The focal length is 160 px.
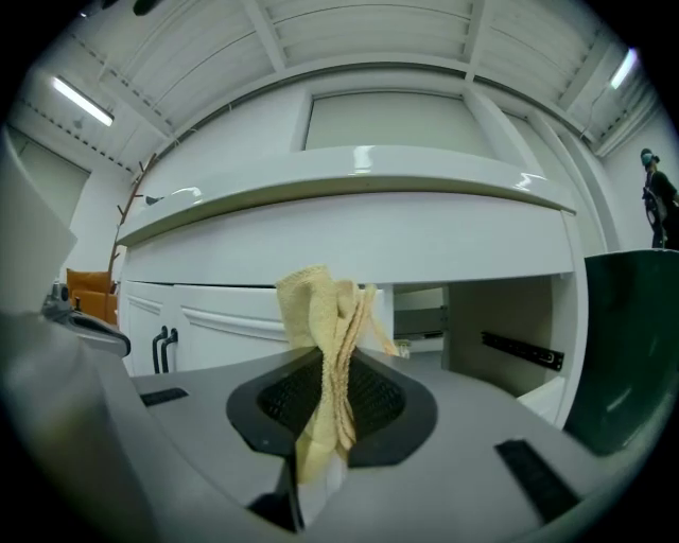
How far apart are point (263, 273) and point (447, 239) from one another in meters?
0.184

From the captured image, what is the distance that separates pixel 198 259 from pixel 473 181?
34.3cm

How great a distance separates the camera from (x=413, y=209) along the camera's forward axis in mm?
143

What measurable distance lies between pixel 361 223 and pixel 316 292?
8.1 cm

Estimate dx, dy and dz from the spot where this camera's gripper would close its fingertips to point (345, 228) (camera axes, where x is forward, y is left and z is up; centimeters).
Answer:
(4.4, -1.3, 9.2)

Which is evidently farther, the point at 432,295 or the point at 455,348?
the point at 432,295

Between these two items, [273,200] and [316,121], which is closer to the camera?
[273,200]

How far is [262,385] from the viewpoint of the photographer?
0.173 ft

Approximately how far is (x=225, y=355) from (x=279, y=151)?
3.832 ft

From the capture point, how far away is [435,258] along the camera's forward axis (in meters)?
0.133

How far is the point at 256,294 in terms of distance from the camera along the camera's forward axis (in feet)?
0.499

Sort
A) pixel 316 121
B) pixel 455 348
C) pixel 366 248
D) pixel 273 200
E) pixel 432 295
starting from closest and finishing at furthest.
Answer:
pixel 366 248, pixel 273 200, pixel 455 348, pixel 432 295, pixel 316 121

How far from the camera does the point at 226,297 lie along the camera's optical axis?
157mm

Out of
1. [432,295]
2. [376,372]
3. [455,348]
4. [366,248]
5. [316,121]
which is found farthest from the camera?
[316,121]

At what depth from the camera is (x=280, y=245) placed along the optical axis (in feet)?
0.516

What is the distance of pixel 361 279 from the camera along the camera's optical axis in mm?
140

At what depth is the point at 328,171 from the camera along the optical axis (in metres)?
0.143

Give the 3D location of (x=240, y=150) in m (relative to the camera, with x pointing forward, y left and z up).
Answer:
(0.957, 0.768, 0.924)

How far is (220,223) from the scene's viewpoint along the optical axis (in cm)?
17.8

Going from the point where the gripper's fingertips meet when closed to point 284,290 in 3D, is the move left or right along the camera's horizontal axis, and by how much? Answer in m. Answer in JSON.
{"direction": "left", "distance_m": 0.034}

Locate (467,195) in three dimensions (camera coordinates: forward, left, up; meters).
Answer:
(0.137, -0.139, 0.079)

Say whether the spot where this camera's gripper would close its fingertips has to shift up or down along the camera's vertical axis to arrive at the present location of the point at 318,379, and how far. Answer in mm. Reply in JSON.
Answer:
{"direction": "down", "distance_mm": 21}

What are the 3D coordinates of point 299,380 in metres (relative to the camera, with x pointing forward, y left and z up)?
(0.074, 0.021, -0.060)

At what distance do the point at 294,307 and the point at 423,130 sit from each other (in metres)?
1.487

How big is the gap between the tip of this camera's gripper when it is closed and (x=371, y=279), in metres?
0.065

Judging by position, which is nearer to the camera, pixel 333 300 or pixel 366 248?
pixel 333 300

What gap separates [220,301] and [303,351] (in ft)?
0.429
